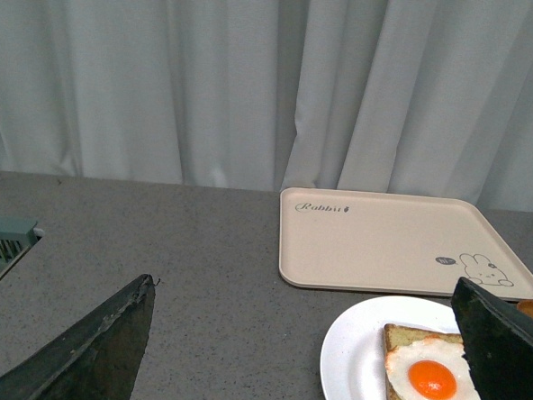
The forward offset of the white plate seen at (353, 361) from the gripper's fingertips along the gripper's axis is 175mm.
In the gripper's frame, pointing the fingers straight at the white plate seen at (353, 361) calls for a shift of 81mm right and 251mm down.
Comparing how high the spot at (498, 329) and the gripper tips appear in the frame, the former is lower.
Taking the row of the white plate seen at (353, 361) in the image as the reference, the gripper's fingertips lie above it.
